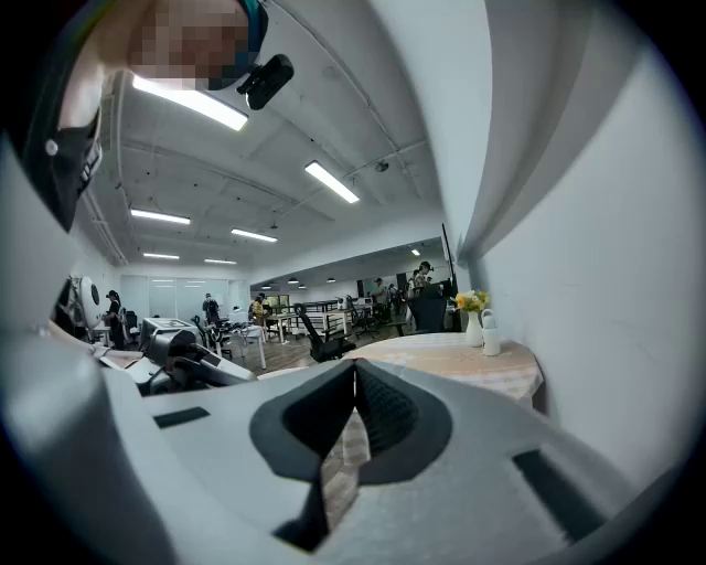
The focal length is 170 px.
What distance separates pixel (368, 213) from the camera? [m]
It's about 3.885 m away.

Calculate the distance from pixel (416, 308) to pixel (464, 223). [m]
Roughly 1.281 m.

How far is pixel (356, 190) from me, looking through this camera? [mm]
Depth: 3128 mm.

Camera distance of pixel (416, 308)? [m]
2.074 m.

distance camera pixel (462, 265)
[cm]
I'd estimate 275.0 cm.

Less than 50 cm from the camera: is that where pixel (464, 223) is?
No

